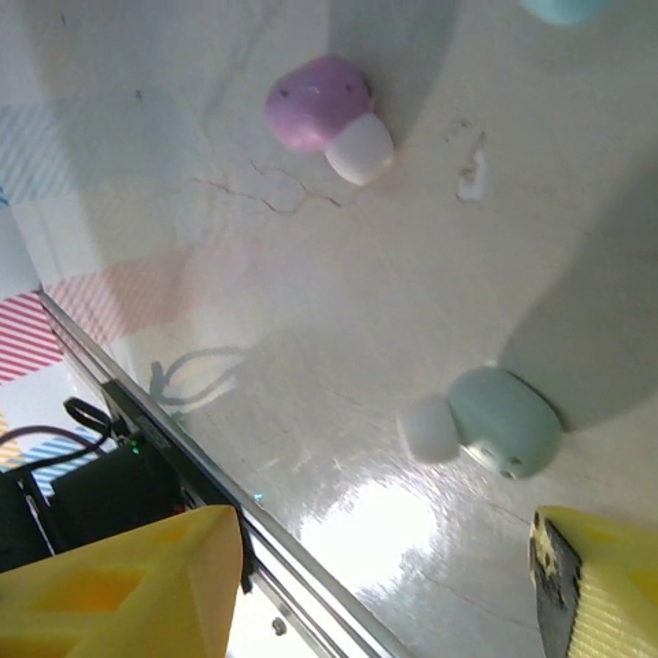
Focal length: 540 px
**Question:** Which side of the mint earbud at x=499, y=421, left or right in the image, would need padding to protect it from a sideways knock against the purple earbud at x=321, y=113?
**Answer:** left

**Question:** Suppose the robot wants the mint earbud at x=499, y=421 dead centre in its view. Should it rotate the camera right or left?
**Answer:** right

